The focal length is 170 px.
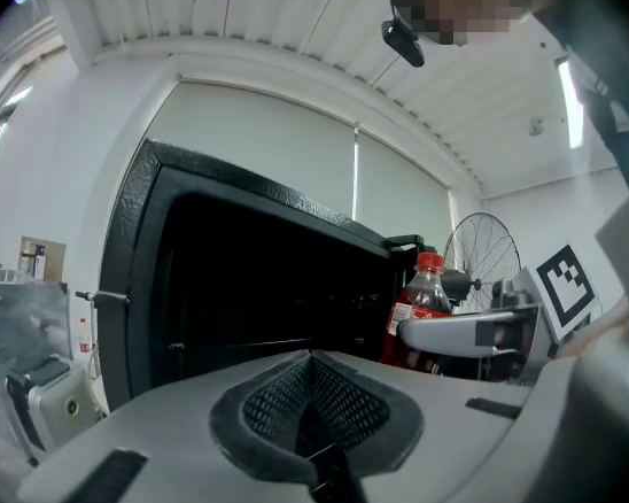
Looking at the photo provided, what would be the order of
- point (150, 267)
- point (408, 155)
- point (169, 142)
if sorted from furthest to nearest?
point (408, 155)
point (169, 142)
point (150, 267)

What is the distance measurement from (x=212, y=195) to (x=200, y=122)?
1.572 m

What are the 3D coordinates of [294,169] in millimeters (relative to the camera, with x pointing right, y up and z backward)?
(-153, 639, -1279)

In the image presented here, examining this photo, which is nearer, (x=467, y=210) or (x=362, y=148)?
(x=362, y=148)

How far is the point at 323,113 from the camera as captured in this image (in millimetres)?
1461

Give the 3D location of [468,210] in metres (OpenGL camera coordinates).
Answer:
(2.266, 0.633, -2.046)

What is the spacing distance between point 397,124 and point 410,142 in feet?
0.909

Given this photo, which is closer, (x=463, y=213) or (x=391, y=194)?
(x=391, y=194)

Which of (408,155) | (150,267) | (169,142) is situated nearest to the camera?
(150,267)

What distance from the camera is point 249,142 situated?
1.170 m

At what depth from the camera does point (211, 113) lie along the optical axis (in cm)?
107.8

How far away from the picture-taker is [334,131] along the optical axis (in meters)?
1.488

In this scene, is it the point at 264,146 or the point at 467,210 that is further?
the point at 467,210

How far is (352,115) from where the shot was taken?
4.896 feet

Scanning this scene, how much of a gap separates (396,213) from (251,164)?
1.386 metres

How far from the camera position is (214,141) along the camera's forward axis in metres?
1.070

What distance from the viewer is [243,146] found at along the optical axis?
1.151 metres

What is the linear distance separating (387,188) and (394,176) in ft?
0.755

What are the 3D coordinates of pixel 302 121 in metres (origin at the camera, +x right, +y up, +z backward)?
(-0.104, 1.180, -1.372)

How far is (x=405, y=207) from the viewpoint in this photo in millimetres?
1716

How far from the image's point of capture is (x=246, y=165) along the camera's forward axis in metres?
1.143

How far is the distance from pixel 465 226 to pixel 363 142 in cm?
185.4

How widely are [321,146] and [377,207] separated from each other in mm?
736
